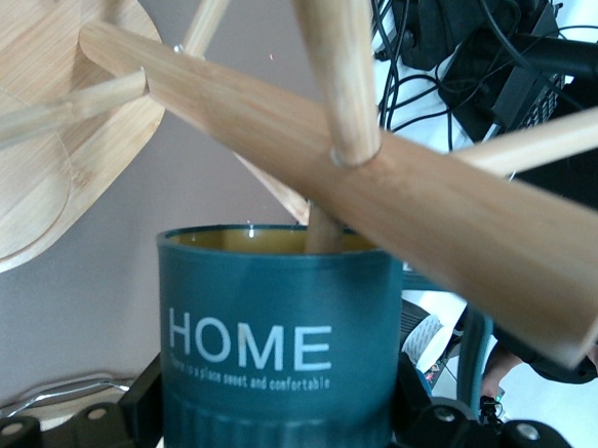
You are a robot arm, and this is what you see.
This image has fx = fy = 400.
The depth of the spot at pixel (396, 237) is 8.0 centimetres.
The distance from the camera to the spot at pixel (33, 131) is 13.6 centimetres.
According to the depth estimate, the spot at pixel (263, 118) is 11.0 centimetres from the camera.
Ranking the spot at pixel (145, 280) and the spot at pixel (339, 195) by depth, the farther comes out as the spot at pixel (145, 280).
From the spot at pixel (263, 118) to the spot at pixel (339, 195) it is 3.5 centimetres.
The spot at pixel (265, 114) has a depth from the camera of 11.0 centimetres.
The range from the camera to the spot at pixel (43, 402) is 34.4 centimetres.
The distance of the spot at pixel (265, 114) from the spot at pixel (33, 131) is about 8.5 centimetres.
